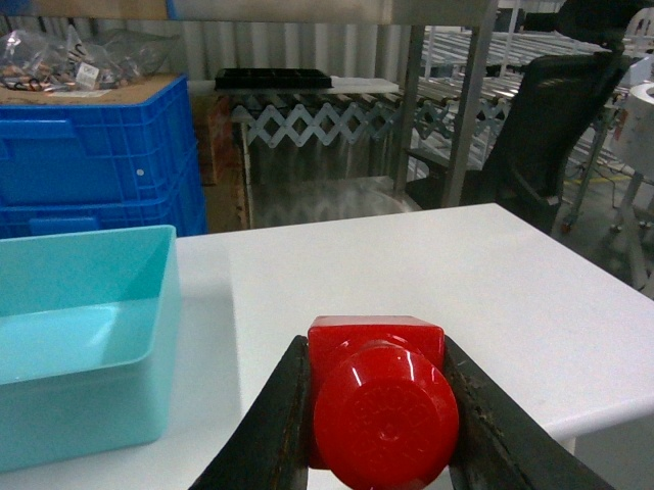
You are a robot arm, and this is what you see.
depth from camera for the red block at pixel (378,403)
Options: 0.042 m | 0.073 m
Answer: 0.073 m
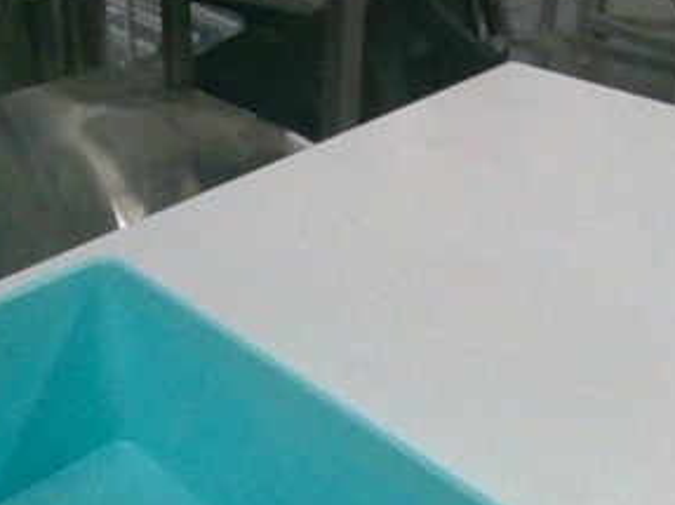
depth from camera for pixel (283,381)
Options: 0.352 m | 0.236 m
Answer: 0.352 m
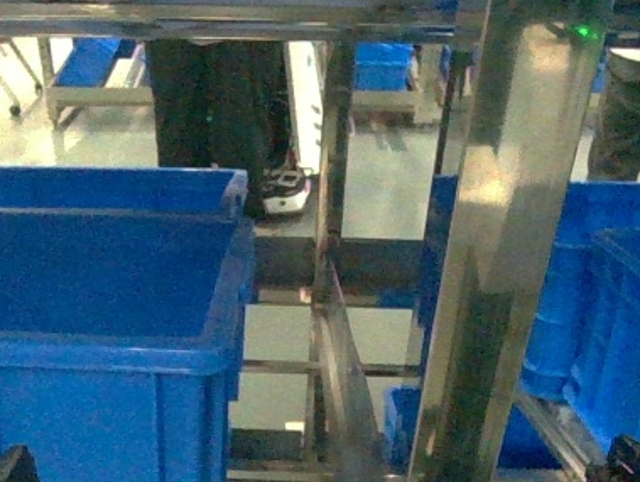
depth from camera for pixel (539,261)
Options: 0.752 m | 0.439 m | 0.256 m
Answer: 0.256 m
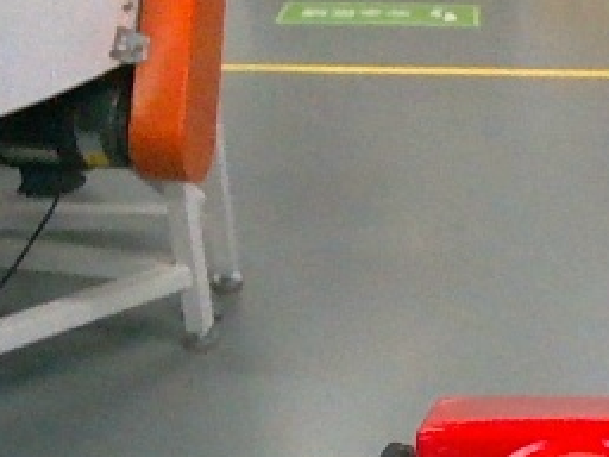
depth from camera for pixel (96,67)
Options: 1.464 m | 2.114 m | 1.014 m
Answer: 1.464 m
